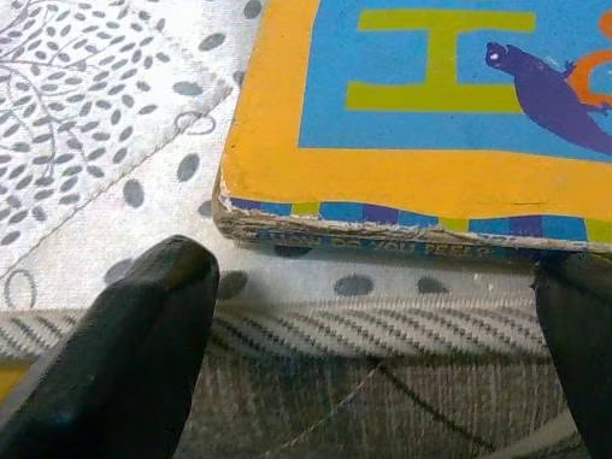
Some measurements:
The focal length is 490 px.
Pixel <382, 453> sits 11.7 cm from the camera.
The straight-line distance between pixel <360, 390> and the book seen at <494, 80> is 7.7 cm.
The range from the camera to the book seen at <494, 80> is 11.2 cm.
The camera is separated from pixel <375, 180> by 10.3 cm.
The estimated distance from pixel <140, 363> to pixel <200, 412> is 5.5 cm.
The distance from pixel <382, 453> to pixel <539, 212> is 6.8 cm.
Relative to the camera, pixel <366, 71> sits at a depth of 11.8 cm.
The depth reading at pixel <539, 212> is 9.6 cm.
